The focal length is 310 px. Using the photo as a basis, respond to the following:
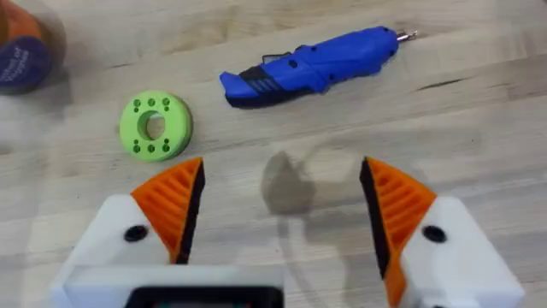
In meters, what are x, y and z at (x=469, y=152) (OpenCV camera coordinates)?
(0.219, 0.004, 0.356)

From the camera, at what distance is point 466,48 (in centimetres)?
36.3

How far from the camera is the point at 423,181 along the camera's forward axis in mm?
361

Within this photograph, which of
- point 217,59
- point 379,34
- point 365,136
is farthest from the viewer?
point 217,59

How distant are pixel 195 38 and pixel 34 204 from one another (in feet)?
1.032

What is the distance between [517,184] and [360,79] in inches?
8.25

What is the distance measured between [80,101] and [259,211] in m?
0.287

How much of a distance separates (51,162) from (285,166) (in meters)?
0.320

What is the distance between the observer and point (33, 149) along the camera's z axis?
431 millimetres

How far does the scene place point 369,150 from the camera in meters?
0.371

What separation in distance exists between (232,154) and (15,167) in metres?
0.309

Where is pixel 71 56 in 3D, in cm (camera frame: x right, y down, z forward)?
(-28.5, -12.9, 43.2)

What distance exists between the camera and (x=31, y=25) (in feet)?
1.311

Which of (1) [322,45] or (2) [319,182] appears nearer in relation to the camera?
(1) [322,45]

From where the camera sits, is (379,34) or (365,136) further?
(365,136)

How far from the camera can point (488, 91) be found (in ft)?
1.171

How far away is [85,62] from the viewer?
1.406 ft

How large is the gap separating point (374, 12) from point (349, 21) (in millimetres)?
32

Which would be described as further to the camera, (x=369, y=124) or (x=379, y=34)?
(x=369, y=124)

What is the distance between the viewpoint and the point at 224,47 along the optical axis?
15.86 inches

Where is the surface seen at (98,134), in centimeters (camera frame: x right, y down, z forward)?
(-24.0, -2.0, 41.9)

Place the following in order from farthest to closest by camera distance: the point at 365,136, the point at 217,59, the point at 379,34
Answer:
the point at 217,59 → the point at 365,136 → the point at 379,34

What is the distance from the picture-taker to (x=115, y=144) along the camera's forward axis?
0.415 metres
